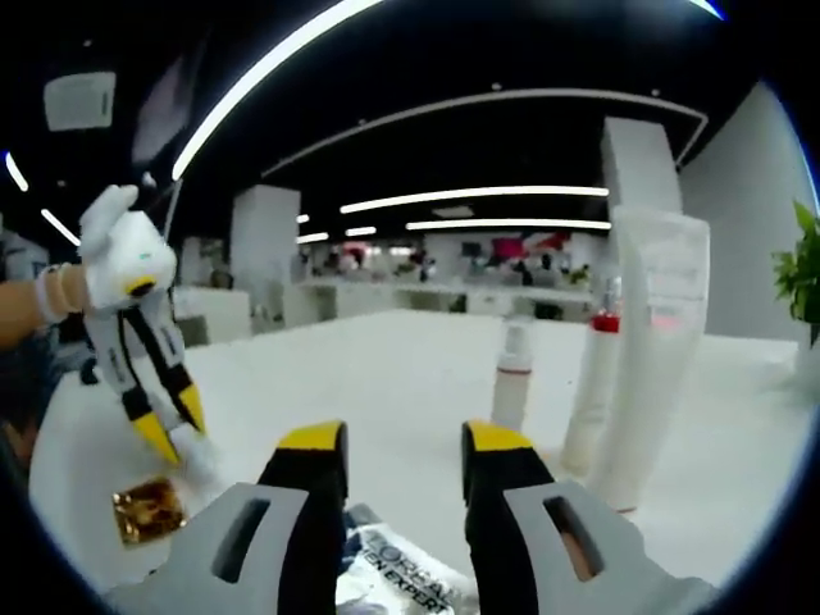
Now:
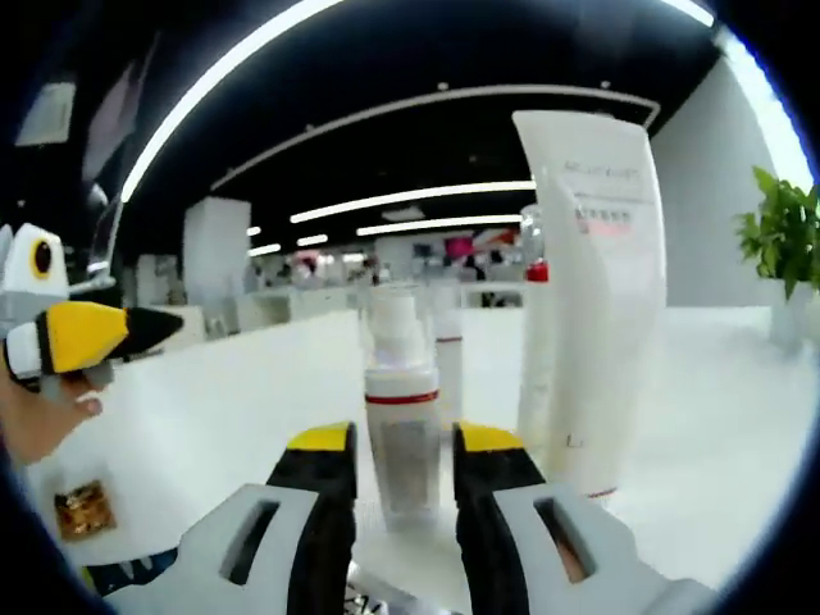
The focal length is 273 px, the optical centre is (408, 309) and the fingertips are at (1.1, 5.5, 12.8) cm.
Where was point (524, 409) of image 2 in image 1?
[576, 433]
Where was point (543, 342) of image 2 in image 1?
[601, 383]
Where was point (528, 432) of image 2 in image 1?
[576, 451]
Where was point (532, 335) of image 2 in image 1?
[590, 372]
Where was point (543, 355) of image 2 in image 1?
[599, 393]
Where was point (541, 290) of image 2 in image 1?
[605, 338]
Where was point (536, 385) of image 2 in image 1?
[589, 417]
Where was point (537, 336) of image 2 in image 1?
[595, 376]
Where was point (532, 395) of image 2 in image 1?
[584, 423]
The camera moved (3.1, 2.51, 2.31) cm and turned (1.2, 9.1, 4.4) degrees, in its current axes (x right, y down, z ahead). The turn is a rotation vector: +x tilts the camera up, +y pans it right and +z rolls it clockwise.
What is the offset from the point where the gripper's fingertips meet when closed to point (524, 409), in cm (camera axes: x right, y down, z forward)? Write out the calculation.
Match in image 1: (576, 433)
Lens distortion: too large to triangulate
Depth ≈ 16.3 cm
Right of the camera ≈ 7.8 cm
Down from the camera ≈ 6.7 cm
From the fingertips = (right, down, depth) - fingertips = (7.8, 6.7, 16.3) - (1.1, 5.5, 12.8) = (6.7, 1.2, 3.5) cm
Between the fingers? no
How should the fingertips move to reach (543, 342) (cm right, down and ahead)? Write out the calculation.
Match in image 1: (601, 383)
Lens distortion: too large to triangulate
Depth ≈ 14.9 cm
Right of the camera ≈ 8.1 cm
Down from the camera ≈ 2.0 cm
From the fingertips = (right, down, depth) - fingertips = (8.1, 2.0, 14.9) - (1.1, 5.5, 12.8) = (7.0, -3.5, 2.1) cm
Between the fingers? no
